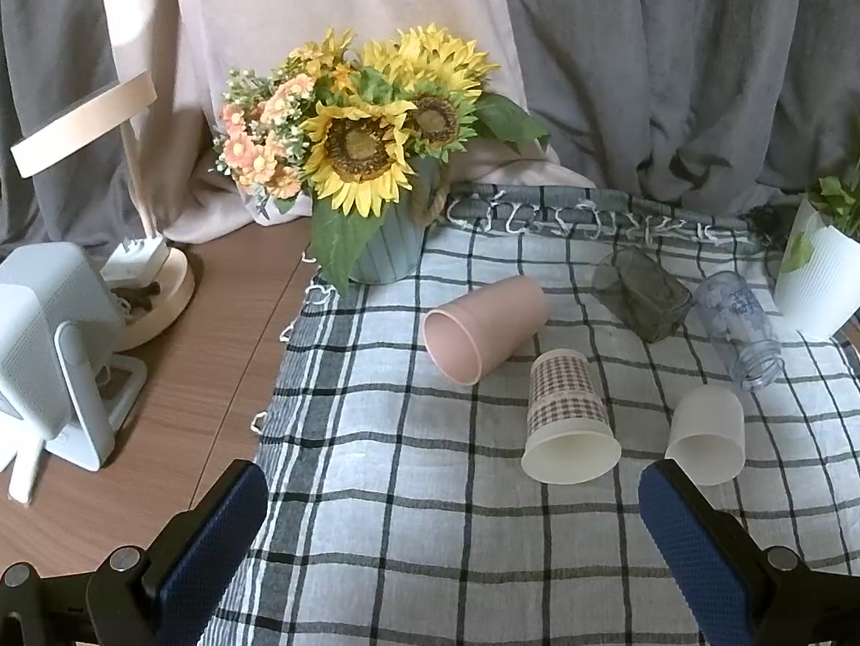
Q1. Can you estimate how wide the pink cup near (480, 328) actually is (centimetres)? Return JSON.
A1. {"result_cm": 6.6}

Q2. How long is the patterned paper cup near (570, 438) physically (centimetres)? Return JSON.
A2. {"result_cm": 10.6}

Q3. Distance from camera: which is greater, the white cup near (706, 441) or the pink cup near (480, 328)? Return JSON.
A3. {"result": "pink cup"}

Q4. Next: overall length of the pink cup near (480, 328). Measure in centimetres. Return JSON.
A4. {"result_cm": 12.3}

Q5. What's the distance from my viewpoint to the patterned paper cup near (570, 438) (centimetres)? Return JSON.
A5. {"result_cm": 31.0}

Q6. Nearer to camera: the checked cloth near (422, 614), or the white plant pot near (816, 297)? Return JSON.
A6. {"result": "checked cloth"}

